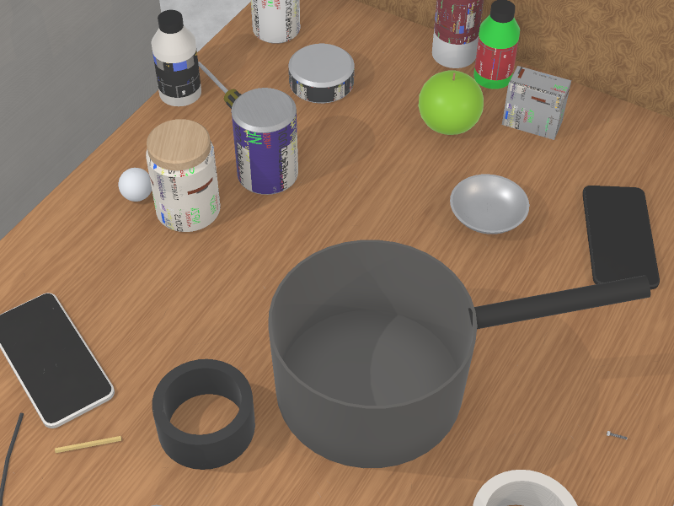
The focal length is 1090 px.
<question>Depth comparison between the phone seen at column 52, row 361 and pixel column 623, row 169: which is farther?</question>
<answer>pixel column 623, row 169</answer>
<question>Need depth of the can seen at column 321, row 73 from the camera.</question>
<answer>1.39 meters</answer>
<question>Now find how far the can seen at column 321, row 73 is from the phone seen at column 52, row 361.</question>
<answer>0.51 meters</answer>
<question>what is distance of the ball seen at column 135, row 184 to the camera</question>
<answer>1.27 meters</answer>
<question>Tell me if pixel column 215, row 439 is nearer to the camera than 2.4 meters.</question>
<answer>yes</answer>
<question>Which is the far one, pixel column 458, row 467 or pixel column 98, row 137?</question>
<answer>pixel column 98, row 137</answer>
